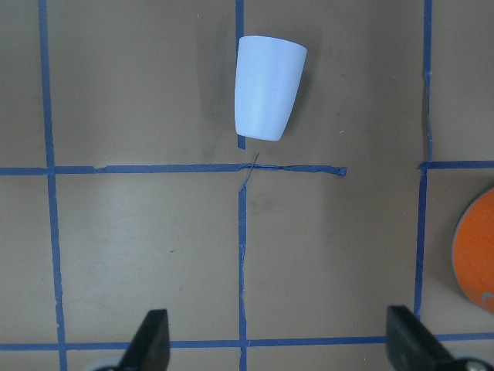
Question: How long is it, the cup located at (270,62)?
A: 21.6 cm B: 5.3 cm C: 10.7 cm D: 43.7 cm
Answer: C: 10.7 cm

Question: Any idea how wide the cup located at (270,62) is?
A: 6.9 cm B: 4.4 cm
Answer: A: 6.9 cm

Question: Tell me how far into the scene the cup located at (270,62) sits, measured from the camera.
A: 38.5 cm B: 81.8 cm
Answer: A: 38.5 cm

